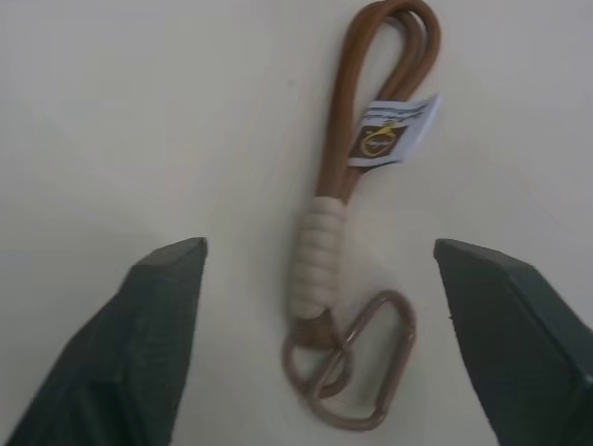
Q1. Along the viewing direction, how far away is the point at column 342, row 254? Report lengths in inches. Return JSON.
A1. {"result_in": 4.7}

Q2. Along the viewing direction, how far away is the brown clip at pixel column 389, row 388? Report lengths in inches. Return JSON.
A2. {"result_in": 4.3}

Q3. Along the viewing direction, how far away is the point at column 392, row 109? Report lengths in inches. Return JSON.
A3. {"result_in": 5.1}

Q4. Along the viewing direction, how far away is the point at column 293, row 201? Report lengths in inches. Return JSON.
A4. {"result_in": 4.9}

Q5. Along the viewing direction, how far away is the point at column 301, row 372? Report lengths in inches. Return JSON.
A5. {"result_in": 4.5}

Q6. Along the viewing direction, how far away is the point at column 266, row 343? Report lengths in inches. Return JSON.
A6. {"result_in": 4.6}

